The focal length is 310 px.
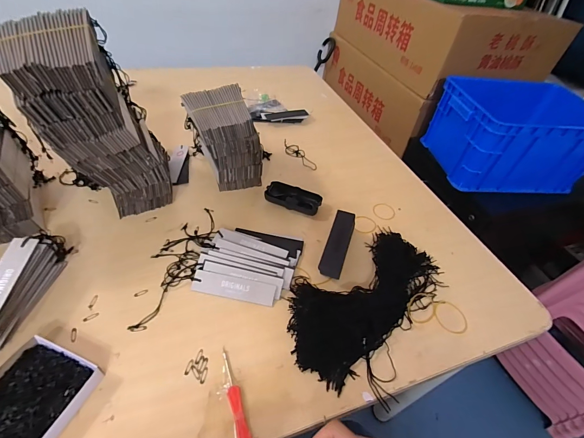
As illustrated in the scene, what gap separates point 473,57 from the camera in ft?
3.22

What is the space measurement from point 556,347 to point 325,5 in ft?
5.25

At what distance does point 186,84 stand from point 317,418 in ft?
3.11

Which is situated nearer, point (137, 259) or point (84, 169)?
point (84, 169)

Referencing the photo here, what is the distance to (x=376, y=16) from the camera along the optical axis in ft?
3.95

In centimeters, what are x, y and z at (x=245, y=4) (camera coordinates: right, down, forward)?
(-22.4, -103.6, 143.5)

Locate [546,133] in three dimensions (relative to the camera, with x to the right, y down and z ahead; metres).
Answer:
(0.648, -0.221, 0.780)

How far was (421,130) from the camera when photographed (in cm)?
107.9

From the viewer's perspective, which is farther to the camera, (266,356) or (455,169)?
(455,169)

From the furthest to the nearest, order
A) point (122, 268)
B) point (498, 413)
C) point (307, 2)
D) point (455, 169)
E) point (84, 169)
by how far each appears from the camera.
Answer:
point (307, 2) > point (498, 413) > point (455, 169) > point (122, 268) > point (84, 169)

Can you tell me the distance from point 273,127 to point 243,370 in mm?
605

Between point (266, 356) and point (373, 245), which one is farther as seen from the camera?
point (373, 245)

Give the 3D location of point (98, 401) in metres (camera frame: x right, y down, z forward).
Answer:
(-0.223, 0.209, 0.362)

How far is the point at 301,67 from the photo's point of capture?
114.7 cm

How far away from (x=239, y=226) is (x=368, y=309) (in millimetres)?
262

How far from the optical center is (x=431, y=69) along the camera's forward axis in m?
0.99

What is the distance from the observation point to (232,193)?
2.049 feet

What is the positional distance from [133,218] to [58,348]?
23.6cm

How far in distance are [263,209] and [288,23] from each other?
4.247 ft

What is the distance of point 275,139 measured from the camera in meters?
0.77

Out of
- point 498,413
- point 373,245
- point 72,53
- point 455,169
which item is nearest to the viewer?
point 72,53

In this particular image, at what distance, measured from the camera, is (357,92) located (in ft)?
4.44

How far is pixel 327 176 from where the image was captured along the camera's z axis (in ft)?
2.29
